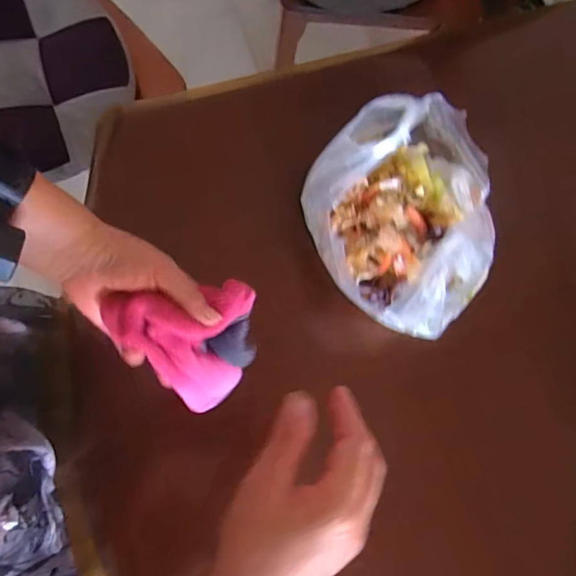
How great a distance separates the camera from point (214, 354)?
0.394 m

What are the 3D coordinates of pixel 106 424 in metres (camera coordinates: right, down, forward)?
(-0.210, 0.158, 0.556)

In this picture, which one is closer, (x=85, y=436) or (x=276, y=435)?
(x=276, y=435)

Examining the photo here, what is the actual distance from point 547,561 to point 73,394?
1.854 ft

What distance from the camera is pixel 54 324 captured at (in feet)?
1.870

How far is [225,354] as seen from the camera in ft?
1.296

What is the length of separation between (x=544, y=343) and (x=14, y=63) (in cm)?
95.6

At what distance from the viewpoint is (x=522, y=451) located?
569mm

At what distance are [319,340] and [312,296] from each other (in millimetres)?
58

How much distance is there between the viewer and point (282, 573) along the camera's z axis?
241mm

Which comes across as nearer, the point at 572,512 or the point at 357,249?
the point at 357,249

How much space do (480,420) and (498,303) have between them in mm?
148

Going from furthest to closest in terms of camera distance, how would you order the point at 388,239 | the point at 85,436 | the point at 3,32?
the point at 3,32, the point at 85,436, the point at 388,239

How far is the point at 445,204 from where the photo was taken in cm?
46.1

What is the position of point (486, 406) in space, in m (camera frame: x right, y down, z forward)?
(0.244, 0.146, 0.592)

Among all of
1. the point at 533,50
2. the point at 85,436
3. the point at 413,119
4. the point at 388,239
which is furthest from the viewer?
the point at 533,50

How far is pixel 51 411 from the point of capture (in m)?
0.521

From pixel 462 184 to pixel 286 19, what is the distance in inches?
31.40

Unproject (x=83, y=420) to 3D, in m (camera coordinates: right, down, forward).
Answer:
(-0.232, 0.151, 0.547)

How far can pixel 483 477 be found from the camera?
57.3cm

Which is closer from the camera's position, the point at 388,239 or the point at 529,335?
the point at 388,239

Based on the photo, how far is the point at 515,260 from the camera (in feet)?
2.007
